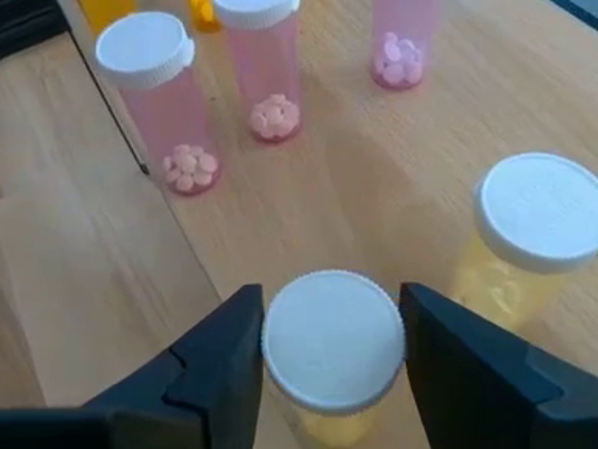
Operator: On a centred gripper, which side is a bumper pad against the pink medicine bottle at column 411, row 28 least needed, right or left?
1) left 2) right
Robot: 1
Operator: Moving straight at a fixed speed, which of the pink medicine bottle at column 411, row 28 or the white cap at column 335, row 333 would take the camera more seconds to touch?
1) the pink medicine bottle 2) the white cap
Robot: 1
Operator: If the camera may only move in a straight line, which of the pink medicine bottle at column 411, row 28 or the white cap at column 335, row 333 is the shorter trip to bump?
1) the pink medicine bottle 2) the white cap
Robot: 2
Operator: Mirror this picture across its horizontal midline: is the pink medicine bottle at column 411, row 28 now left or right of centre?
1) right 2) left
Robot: 1
